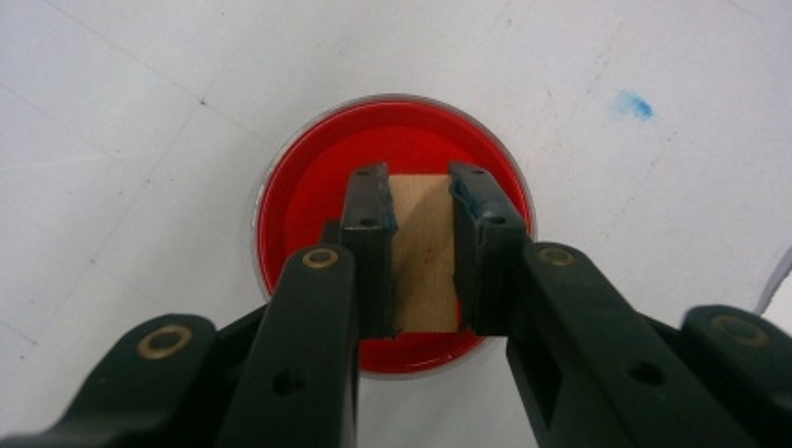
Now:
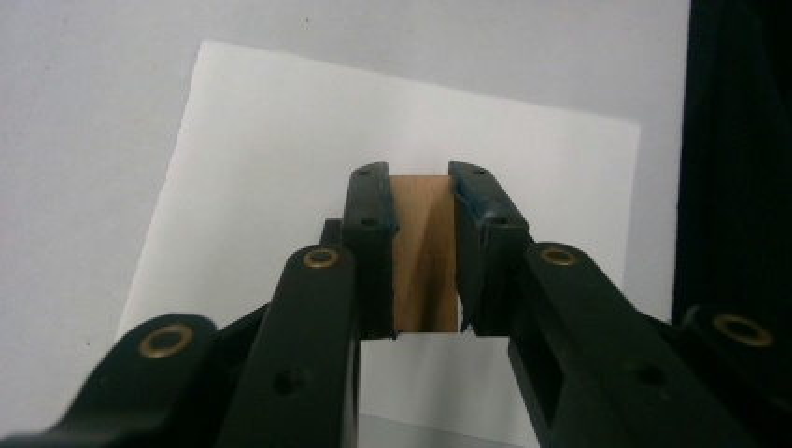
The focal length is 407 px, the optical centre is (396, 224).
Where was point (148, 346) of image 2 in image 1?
on the gripper
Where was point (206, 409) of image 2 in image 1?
on the gripper
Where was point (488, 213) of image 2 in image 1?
on the gripper
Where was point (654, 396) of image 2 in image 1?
on the gripper
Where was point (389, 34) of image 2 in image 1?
out of view
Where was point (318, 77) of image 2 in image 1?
out of view
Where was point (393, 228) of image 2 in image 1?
on the gripper
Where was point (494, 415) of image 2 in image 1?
out of view
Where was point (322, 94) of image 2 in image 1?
out of view
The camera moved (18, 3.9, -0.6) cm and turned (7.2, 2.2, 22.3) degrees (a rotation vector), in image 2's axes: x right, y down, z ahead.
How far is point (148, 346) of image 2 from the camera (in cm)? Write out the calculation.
Match in image 1: it moves with the camera, so can't triangulate
Depth ≈ 5.9 cm
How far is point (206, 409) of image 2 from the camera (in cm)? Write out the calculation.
Match in image 1: it moves with the camera, so can't triangulate
Depth ≈ 5.7 cm
